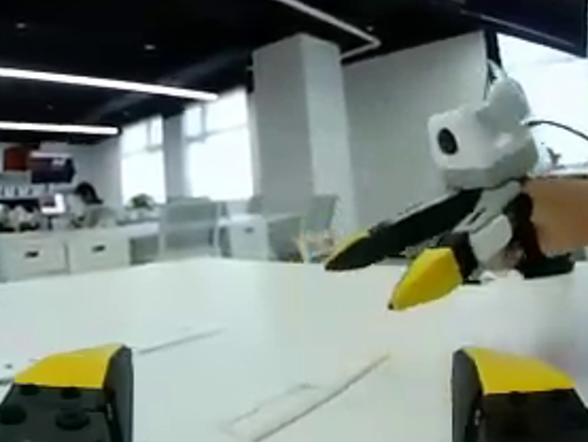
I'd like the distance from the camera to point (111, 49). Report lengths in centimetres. It's roughly 448.8 centimetres from the lens.
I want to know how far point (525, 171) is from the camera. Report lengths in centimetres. Depth: 31.1 centimetres.
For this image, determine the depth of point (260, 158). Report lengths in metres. 5.011 metres from the camera.
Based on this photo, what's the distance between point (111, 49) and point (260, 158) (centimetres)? Best guess: 210.9 centimetres.
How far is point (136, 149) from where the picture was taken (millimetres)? Its depth is about 5845 millimetres.
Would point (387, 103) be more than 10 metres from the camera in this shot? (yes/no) No.
